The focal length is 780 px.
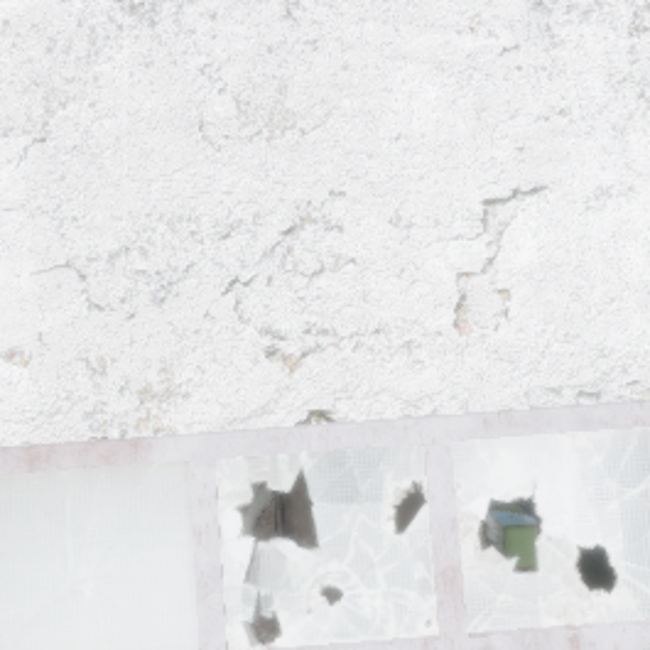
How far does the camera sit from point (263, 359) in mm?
4340

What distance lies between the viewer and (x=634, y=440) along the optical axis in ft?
45.0

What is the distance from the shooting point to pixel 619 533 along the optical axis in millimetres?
14079

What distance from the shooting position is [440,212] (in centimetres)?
438

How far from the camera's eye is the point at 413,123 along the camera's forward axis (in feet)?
14.3

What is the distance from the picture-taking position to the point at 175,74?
167 inches

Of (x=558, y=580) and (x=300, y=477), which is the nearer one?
(x=300, y=477)

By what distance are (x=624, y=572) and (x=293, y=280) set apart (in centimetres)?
1183

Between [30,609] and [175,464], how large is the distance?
699cm

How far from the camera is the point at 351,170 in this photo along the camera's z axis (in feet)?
14.2

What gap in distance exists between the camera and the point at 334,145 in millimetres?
4322

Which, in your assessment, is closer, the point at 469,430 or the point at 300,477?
the point at 469,430

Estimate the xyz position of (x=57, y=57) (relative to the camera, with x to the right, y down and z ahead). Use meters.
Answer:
(-1.50, -1.51, 4.18)

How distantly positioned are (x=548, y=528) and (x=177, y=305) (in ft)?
50.9

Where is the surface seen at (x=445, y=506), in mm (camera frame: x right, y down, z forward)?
(644, 963, 4486)

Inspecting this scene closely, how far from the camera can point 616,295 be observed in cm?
447

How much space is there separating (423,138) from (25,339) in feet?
8.09

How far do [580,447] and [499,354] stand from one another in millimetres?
11779

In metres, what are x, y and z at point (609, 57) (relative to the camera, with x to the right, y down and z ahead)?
(1.61, -1.53, 4.42)

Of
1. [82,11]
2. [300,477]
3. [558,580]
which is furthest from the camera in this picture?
[558,580]

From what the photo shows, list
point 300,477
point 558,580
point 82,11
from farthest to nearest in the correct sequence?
point 558,580 > point 300,477 > point 82,11

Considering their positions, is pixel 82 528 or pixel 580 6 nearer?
pixel 580 6

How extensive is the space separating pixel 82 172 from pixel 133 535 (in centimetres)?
1761
